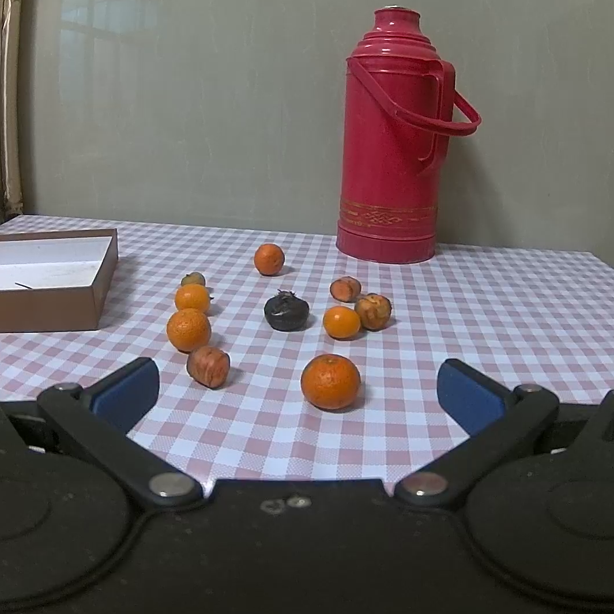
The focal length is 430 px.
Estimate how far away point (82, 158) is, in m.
0.78
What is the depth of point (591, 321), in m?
0.41
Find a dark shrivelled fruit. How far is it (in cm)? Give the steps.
Position in the image: (286, 311)
Edges: (263, 311), (309, 311)
Span in the image = 309 - 263 = 46 px
Physical span ~ 4.3 cm
Distance from the camera = focal length * physical span / span in the image = 430 * 4.3 / 46 = 40.2 cm
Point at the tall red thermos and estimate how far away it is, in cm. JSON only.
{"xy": [394, 140], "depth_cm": 54.0}
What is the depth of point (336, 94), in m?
0.68
